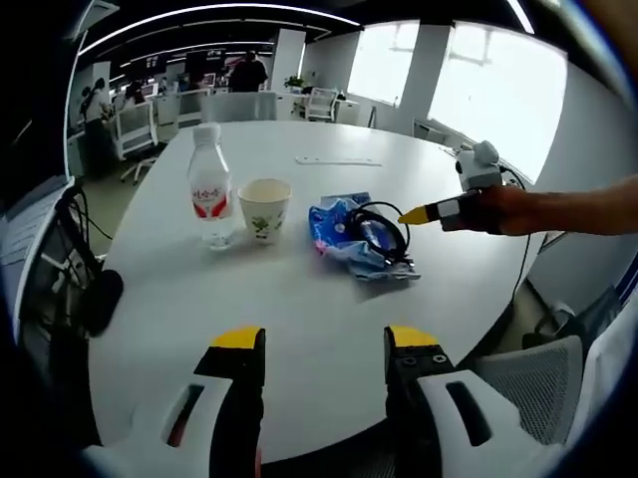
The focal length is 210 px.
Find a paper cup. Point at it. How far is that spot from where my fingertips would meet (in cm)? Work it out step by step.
Where the fingertips would meet: at (321, 318), depth ~ 12.4 cm
Paper cup: at (264, 207), depth ~ 25.4 cm
Ahead = object depth - fingertip depth = 25.4 - 12.4 = 13.0 cm
Right of the fingertips ~ -7.3 cm
Down from the fingertips ~ -8.8 cm
Distance = sqrt(ahead**2 + right**2 + down**2) = sqrt(13.0**2 + (-7.3)**2 + (-8.8)**2) = 17.3 cm
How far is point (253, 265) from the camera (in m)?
0.272
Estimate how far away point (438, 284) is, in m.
0.302
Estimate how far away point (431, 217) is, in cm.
28.1
